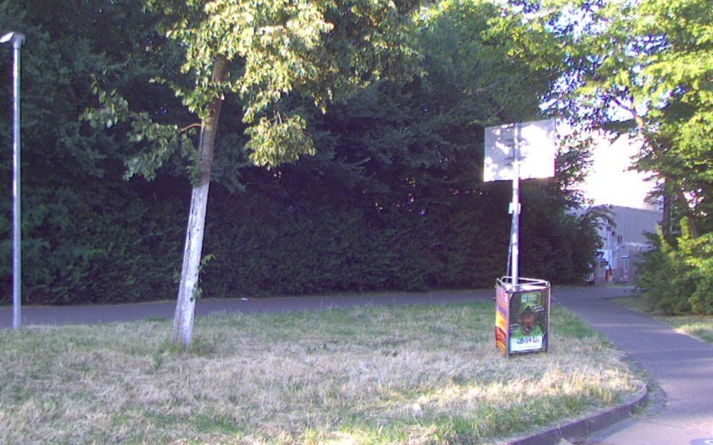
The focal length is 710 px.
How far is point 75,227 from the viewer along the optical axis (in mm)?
16228

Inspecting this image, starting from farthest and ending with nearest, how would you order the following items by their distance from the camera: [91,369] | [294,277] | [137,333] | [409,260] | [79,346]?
[409,260]
[294,277]
[137,333]
[79,346]
[91,369]

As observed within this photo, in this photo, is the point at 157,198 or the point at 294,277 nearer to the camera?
the point at 157,198

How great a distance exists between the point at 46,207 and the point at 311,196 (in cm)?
935

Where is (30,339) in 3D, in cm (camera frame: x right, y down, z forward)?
(-426, 147, 874)

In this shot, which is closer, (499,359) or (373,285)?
(499,359)

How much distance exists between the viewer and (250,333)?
11.0m

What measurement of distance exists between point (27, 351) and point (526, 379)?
18.1 ft

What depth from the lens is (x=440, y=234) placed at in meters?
27.2

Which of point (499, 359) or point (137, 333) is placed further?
point (137, 333)

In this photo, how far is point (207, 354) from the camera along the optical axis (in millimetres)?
8306

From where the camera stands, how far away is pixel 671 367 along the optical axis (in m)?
10.4

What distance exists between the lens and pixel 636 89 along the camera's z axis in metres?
20.7

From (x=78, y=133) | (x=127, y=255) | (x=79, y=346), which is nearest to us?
(x=79, y=346)

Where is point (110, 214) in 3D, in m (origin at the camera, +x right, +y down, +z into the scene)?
(-6.07, -0.20, 16.94)

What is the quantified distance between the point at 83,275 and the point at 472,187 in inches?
645

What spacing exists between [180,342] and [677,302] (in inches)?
608

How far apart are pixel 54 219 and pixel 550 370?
457 inches

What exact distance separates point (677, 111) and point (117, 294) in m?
17.1

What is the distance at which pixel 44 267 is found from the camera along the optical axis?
50.2 ft

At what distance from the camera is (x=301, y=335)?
36.1ft

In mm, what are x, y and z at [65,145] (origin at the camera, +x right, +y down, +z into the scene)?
(-6446, -1663, 15108)

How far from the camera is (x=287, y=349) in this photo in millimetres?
9510
